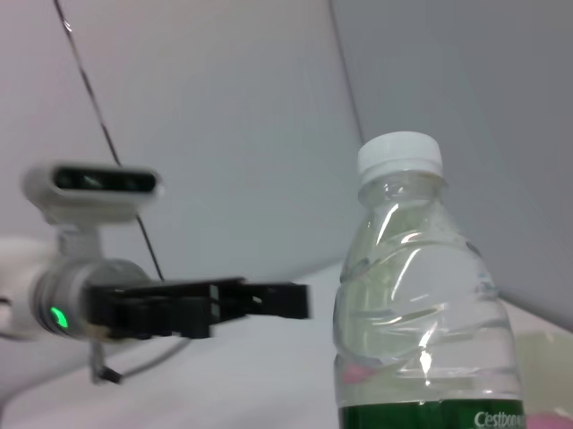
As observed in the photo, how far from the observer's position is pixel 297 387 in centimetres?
56.4

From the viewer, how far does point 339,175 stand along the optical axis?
2.788 ft

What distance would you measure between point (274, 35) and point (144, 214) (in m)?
0.313

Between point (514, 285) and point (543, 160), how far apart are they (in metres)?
0.167

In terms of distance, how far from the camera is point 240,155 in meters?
0.792

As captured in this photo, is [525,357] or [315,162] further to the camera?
[315,162]

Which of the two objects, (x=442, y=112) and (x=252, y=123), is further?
(x=252, y=123)

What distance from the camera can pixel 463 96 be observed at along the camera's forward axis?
593 mm

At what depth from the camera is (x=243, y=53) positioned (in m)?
0.757

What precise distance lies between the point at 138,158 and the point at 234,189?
0.142m

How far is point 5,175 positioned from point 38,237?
0.088 meters

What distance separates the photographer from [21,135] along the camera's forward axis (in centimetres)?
68.4

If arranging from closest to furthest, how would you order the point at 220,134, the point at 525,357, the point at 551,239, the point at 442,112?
the point at 525,357, the point at 551,239, the point at 442,112, the point at 220,134

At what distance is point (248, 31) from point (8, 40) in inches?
11.75

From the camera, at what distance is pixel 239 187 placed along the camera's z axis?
0.804m

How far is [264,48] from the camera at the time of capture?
0.765 m

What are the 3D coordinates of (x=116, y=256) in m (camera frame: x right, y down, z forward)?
(-0.250, 0.057, 0.776)

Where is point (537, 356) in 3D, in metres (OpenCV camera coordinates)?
(0.208, 0.119, 0.466)

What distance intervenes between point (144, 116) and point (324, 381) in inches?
16.57

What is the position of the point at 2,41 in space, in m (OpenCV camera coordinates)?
(-0.345, -0.208, 0.650)

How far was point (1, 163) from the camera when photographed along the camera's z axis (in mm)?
682

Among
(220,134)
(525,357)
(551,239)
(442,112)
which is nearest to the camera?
(525,357)

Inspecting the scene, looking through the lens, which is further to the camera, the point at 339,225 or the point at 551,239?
the point at 339,225
